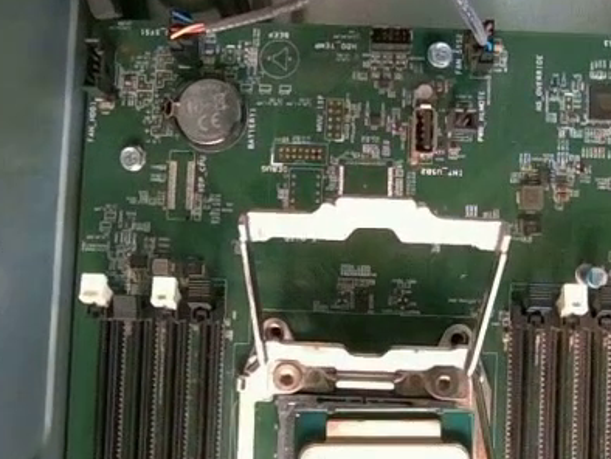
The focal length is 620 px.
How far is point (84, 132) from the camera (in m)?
0.19
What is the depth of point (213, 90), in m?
0.18
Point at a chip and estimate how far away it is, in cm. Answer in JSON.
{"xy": [607, 96], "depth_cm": 18.9}
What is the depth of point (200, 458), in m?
0.18
